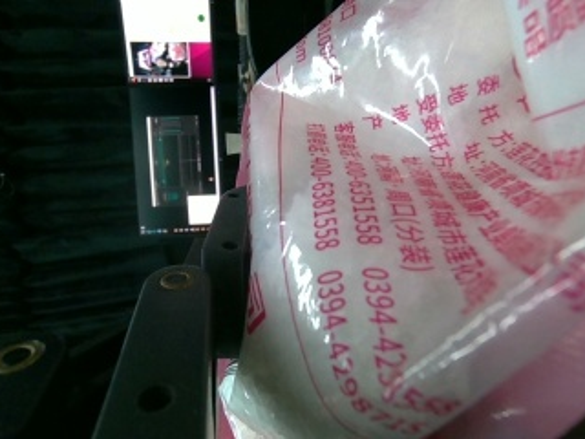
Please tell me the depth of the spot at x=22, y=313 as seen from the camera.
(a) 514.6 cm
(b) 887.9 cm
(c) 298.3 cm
(c) 298.3 cm
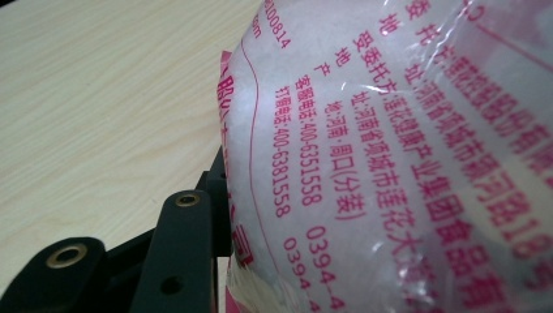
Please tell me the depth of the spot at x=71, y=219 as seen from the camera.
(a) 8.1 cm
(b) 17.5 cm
(b) 17.5 cm
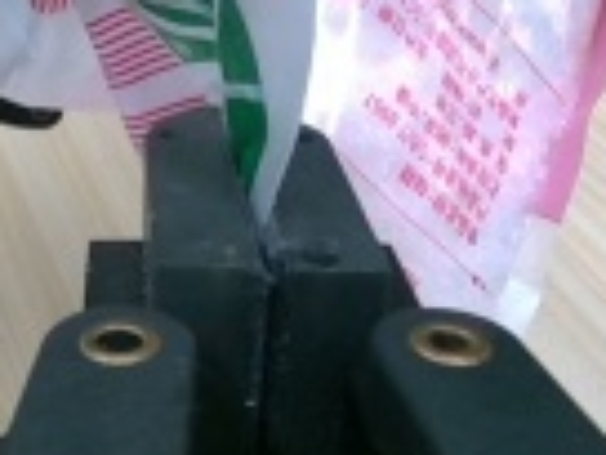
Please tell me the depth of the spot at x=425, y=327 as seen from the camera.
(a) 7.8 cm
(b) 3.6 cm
(a) 7.8 cm
